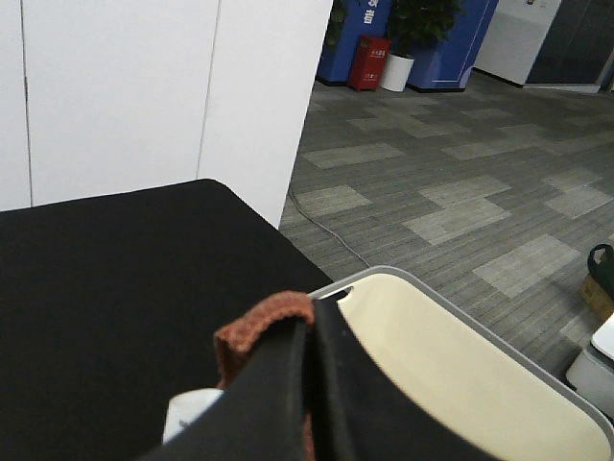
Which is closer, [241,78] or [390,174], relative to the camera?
[241,78]

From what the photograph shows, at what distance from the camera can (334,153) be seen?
3452mm

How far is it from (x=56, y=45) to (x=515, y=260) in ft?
8.141

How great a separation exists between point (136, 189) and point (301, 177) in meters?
1.869

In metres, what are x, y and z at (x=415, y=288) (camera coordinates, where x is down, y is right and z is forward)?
(0.116, 0.162, 0.695)

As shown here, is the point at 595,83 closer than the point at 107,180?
No

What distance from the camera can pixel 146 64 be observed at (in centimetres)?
103.8

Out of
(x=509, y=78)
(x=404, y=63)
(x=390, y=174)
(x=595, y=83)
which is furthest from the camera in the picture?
(x=595, y=83)

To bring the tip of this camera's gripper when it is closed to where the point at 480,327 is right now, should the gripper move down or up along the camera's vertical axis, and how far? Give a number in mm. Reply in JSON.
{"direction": "down", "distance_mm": 127}

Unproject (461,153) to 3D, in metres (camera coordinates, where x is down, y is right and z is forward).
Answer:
(-0.477, 1.328, 4.030)

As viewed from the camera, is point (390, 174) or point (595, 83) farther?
point (595, 83)

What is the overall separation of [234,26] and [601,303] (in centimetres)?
226.4

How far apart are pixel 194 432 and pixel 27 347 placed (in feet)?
2.485

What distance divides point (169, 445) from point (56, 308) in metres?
0.812

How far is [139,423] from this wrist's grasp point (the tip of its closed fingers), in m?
0.610

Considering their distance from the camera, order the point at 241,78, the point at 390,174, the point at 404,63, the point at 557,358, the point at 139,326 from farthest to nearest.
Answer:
the point at 404,63, the point at 390,174, the point at 557,358, the point at 241,78, the point at 139,326

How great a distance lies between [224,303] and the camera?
86.0 cm

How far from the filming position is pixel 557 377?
1907 millimetres

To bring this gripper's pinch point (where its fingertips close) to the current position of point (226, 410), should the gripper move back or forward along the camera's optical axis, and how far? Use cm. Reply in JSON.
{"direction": "back", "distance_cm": 5.0}

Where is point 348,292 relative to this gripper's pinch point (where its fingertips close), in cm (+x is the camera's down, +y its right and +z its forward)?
(8.7, 6.2, 55.6)

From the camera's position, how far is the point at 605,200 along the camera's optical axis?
12.338 ft

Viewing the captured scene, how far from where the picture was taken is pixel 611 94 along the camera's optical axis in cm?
776.2

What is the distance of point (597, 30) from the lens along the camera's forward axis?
6.725 m

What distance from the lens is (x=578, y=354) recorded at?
2.062 meters

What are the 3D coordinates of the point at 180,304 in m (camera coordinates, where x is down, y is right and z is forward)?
(0.168, -0.219, 0.834)

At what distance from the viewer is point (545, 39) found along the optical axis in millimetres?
6251

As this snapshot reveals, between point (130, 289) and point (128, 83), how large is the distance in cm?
46.1
